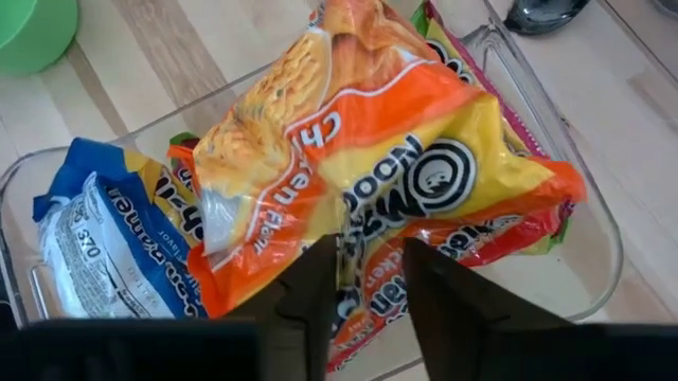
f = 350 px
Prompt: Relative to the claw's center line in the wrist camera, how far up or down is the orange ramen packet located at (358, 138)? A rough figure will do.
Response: Up 3 centimeters.

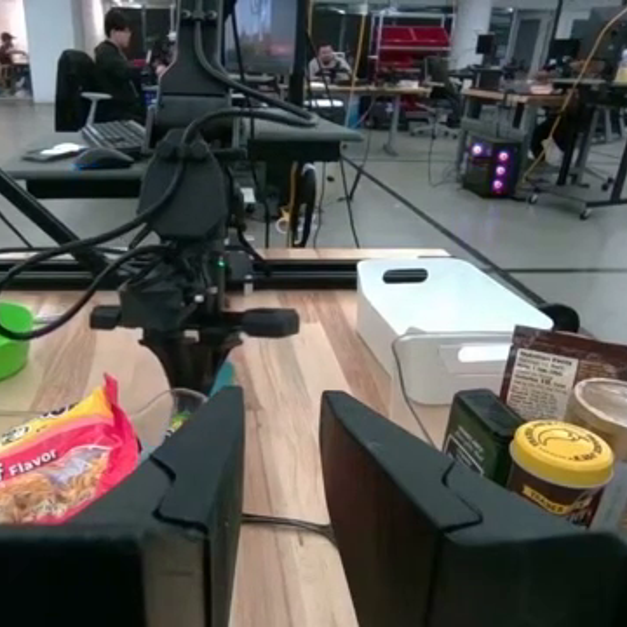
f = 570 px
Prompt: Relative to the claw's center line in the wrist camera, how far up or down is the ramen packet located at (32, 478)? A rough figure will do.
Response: Down 11 centimeters.

